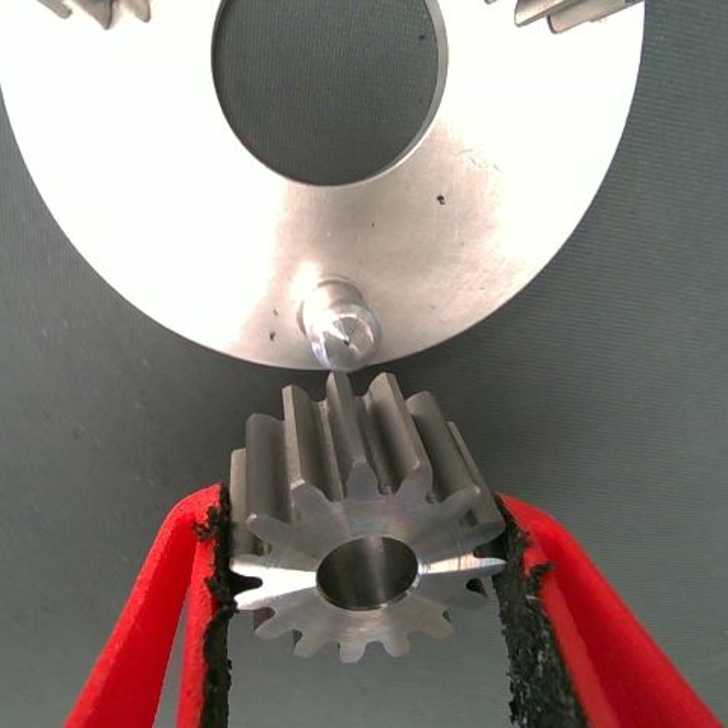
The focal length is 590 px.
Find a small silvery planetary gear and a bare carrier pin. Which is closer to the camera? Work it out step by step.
Small silvery planetary gear: at (363, 564), depth ~ 9.1 cm
Bare carrier pin: at (338, 320), depth ~ 12.0 cm
Depths: 9.1 < 12.0
Closer to the camera: small silvery planetary gear
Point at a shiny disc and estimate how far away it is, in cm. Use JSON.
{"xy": [141, 197], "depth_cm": 12.8}
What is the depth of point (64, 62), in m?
0.118
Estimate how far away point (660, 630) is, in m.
0.194
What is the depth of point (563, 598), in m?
0.073
